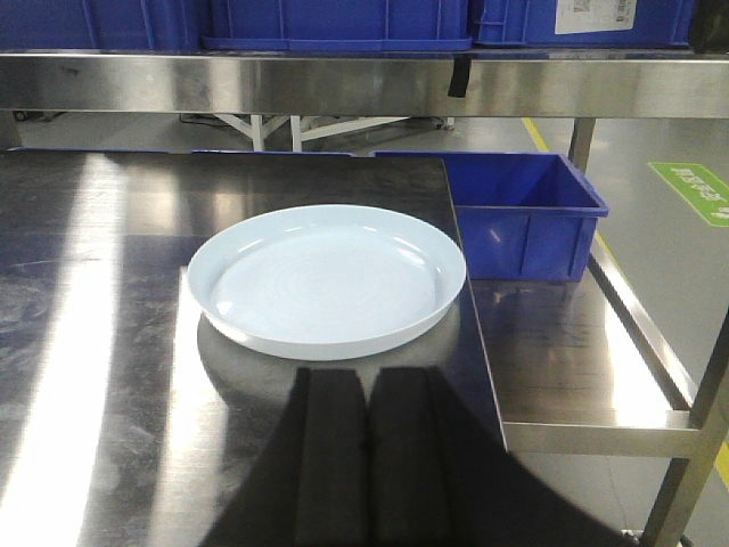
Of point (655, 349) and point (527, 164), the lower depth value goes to point (655, 349).
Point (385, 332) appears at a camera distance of 13.2 inches.
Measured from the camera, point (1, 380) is 12.1 inches away.
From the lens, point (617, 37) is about 29.3 inches away.
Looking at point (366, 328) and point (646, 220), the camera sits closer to point (366, 328).
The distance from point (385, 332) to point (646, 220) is 80.0 inches.
